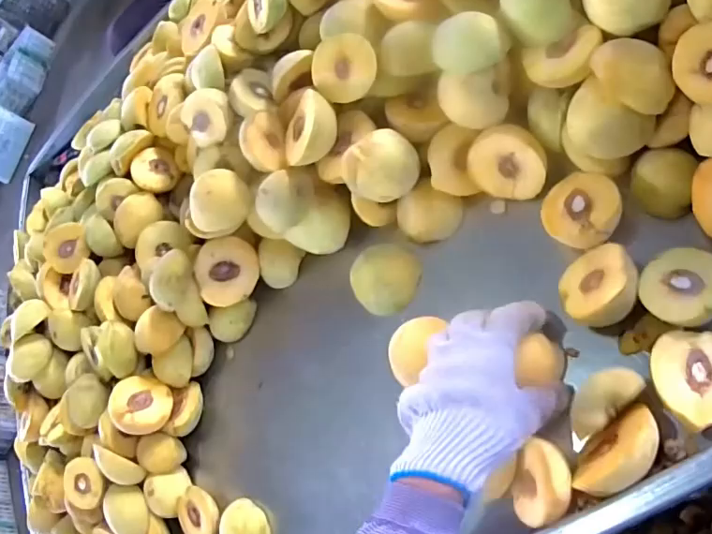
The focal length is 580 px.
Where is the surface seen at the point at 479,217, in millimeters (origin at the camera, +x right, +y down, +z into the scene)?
(110, -46, 516)

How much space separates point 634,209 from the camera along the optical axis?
442 millimetres

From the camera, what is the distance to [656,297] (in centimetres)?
36.3

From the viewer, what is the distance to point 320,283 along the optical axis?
0.601m

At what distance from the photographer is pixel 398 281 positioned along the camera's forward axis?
0.522 m

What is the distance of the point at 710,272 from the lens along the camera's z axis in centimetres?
35.4

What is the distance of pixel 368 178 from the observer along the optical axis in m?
0.499

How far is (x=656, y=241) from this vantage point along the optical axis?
41.7 centimetres

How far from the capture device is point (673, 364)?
33.7 centimetres

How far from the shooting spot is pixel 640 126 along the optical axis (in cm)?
39.5

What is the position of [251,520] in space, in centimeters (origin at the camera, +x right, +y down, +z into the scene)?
(-11.4, 24.5, 53.3)
